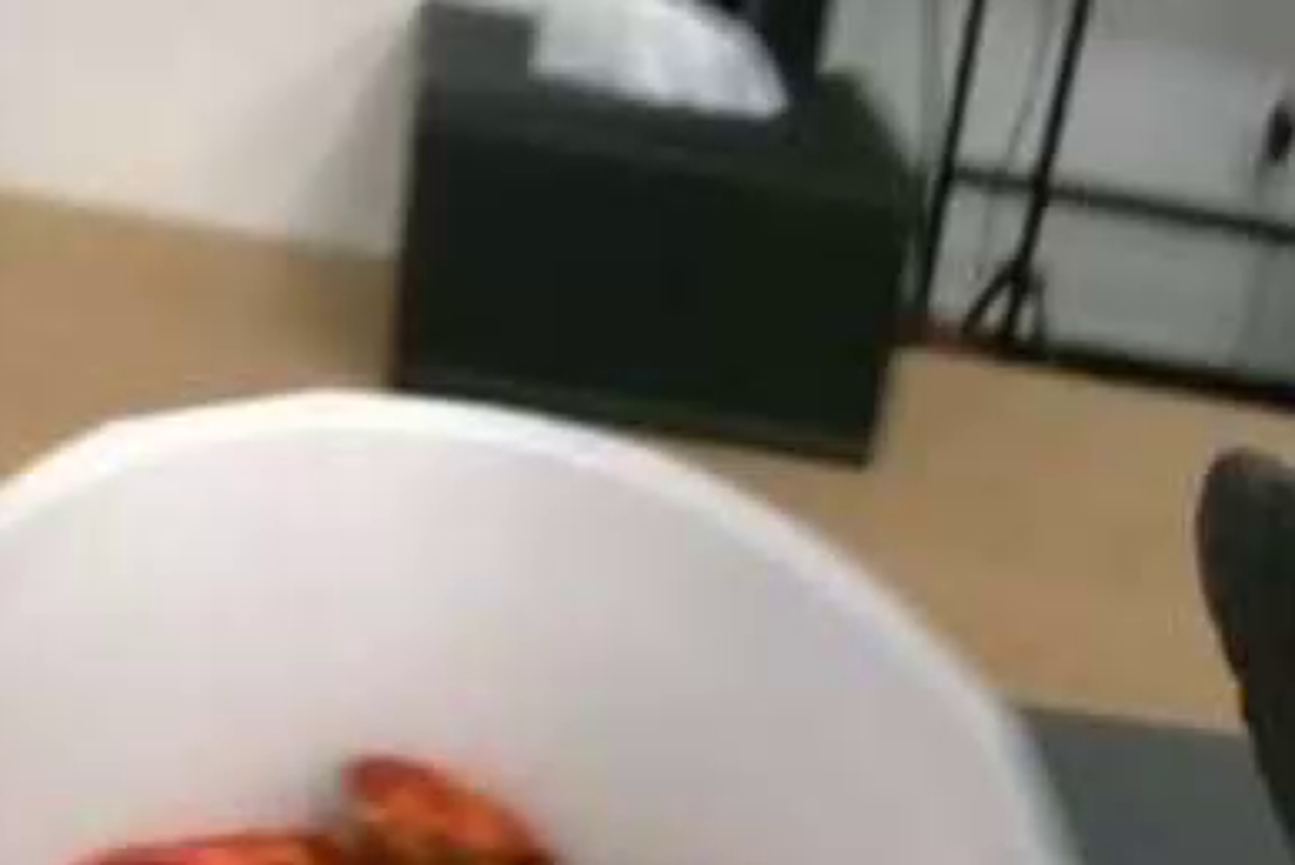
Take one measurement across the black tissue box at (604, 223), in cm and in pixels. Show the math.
Actual size ≈ 19.5 cm
Endpoints: (410, 190), (906, 274)
Size in pixels = √((906 − 410)² + (274 − 190)²) = 503 px
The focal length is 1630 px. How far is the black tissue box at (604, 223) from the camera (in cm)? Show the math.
Depth = focal length × actual size / size in pixels = 1630 × 19.5 / 503 = 63.2 cm
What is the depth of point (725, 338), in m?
0.642
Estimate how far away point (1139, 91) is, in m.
2.986
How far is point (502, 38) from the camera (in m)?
0.685
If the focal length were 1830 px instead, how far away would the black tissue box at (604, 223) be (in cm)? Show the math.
Depth = focal length × actual size / size in pixels = 1830 × 19.5 / 503 = 70.9 cm
